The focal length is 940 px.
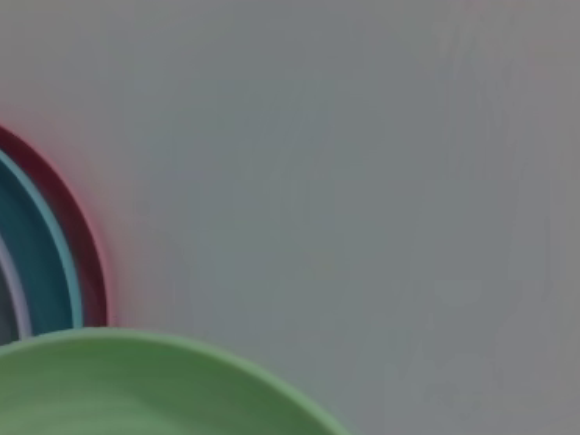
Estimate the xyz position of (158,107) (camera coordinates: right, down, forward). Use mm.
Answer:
(-63, -53, 453)

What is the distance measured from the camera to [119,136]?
1.517 feet

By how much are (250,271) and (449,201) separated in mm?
99

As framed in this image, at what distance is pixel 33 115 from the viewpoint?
0.478 m

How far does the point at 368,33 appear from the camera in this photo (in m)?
0.415

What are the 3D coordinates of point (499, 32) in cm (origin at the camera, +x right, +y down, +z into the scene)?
(8.5, -7.5, 39.7)

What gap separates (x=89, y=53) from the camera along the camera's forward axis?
0.463 m

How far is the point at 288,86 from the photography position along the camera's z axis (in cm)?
43.0

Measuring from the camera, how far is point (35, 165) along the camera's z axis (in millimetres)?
465

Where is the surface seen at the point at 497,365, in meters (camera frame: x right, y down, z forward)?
(0.089, 0.064, 0.411)

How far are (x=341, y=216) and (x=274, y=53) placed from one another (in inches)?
3.13

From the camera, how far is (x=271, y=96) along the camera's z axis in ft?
1.422

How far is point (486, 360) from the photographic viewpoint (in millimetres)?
412

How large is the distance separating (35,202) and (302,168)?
0.124m

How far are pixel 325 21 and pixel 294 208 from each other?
3.32 inches

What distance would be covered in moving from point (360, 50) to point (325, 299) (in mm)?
112

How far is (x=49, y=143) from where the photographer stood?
47.7 centimetres

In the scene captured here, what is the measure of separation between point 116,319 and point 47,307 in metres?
0.057
